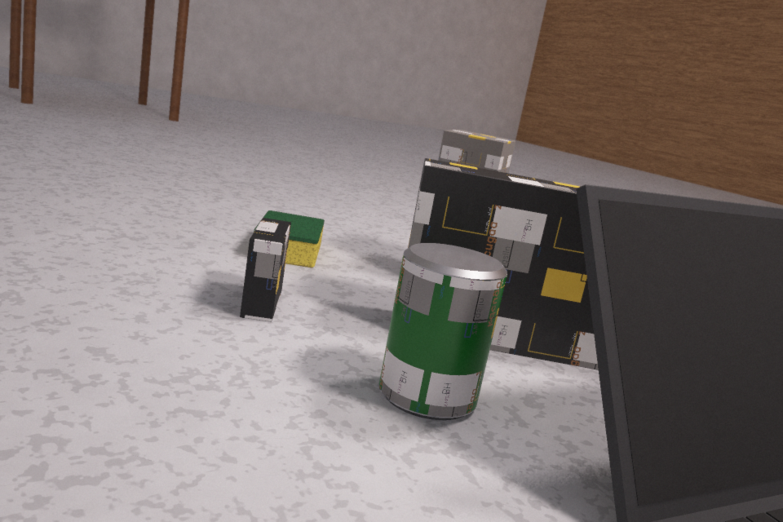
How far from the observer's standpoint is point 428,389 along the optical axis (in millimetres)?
449

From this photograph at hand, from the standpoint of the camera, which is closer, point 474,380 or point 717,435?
point 717,435

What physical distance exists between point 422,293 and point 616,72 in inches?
145.12

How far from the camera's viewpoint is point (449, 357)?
1.455 feet

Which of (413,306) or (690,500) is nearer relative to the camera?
(690,500)

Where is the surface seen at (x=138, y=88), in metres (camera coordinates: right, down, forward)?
(-1.110, -0.756, 2.895)

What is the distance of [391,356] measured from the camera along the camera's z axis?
46.4 cm

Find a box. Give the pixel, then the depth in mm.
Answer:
(265, 269), 565 mm

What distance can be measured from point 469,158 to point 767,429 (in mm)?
399

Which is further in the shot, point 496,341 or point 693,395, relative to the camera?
point 496,341

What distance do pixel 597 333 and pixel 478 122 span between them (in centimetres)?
391.6

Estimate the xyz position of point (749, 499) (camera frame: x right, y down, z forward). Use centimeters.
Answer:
(22.0, 14.7, 40.6)

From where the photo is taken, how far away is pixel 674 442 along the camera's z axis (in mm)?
385

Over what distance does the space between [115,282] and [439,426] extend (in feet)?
1.103

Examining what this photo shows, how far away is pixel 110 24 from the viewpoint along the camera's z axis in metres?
2.885

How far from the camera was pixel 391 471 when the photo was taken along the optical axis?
0.390 meters

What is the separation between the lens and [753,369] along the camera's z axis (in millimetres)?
432

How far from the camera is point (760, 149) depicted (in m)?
3.076
